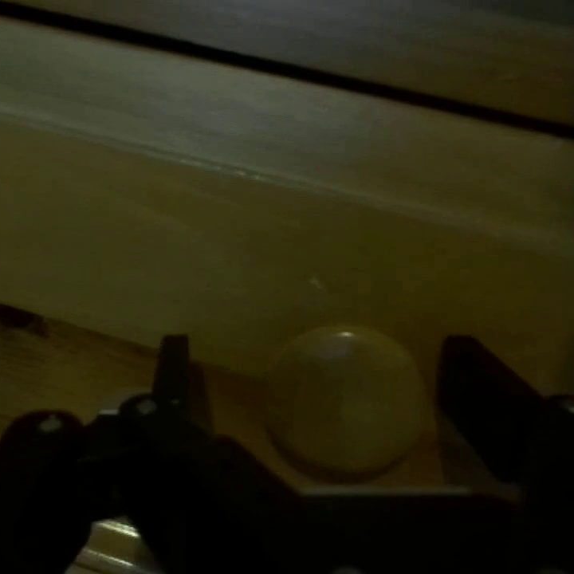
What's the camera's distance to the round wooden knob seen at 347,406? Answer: 16.8 cm.
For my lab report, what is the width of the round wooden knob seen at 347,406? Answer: 4.7 cm.
